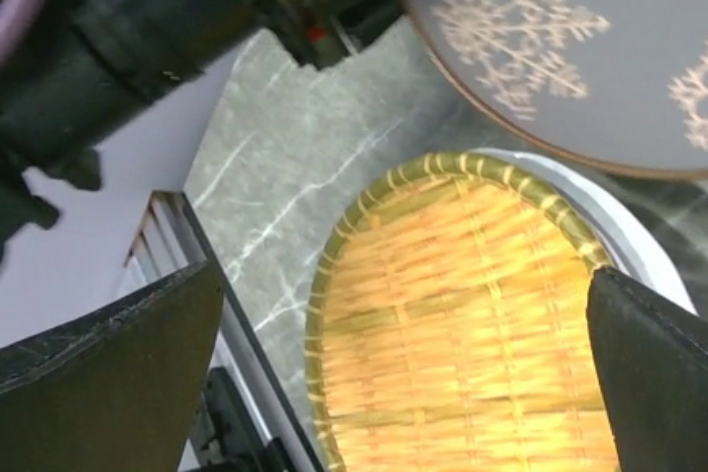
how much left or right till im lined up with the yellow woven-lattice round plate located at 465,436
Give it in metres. right: 0.024 metres
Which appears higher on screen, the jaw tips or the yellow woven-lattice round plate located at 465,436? the jaw tips
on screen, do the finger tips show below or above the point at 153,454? above
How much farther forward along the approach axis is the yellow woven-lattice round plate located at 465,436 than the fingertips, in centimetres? 1.4 centimetres
